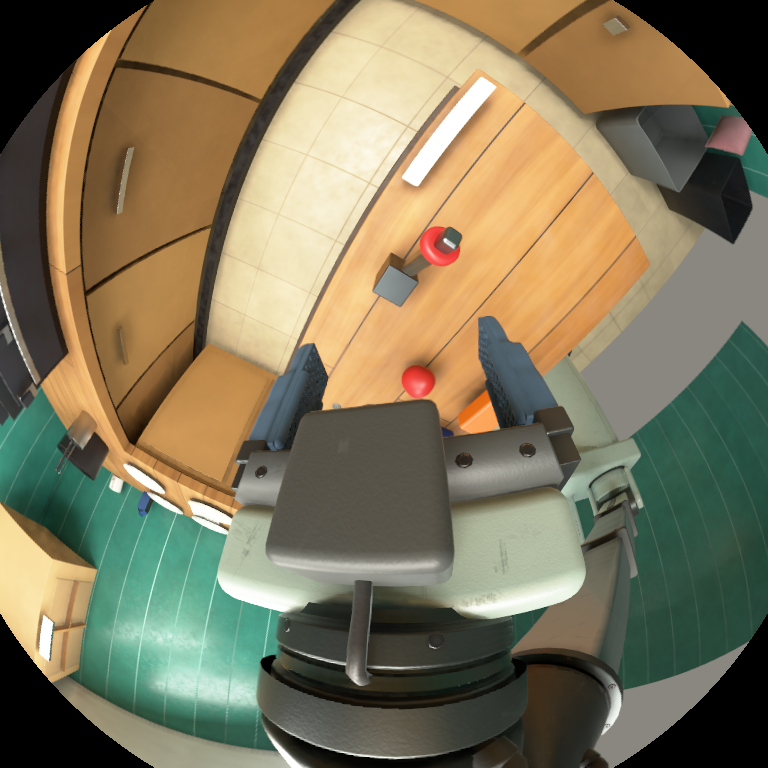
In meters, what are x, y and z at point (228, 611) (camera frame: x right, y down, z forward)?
(-0.994, 1.454, 1.077)

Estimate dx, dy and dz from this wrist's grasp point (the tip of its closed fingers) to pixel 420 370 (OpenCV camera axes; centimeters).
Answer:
(4.8, 0.0, 25.8)

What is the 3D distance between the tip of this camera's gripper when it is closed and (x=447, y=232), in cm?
10.8

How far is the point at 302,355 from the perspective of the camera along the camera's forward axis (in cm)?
14.5

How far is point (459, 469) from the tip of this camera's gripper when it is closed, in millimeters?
102

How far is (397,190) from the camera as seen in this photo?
26.6 centimetres

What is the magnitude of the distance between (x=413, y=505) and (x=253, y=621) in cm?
204.8

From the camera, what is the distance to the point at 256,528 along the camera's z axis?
0.197 ft

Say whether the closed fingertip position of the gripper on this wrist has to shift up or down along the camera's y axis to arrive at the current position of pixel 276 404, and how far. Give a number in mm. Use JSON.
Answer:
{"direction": "down", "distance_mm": 30}

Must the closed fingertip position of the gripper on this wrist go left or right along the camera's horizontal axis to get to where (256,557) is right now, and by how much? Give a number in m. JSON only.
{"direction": "left", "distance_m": 0.041}

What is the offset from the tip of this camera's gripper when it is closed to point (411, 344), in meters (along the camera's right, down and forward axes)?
(0.035, -0.041, 0.261)

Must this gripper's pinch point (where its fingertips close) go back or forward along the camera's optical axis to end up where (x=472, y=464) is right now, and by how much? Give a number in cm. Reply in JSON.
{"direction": "back", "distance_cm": 9.2}

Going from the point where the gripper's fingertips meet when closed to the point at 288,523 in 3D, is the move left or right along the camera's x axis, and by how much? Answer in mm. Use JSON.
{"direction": "left", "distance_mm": 24}

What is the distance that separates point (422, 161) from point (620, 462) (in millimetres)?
1006

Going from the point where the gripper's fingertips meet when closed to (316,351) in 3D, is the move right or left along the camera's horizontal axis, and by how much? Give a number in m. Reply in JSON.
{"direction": "left", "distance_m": 0.049}

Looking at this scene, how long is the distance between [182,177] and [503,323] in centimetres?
103.9

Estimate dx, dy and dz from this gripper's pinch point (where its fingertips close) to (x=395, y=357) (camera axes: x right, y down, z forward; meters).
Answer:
(0.011, -0.022, 0.280)

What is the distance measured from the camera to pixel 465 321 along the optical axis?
0.383 meters

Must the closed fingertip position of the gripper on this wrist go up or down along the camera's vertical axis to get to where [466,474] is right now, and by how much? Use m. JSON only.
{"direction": "down", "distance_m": 0.044}

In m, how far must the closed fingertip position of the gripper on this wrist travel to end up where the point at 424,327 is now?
0.253
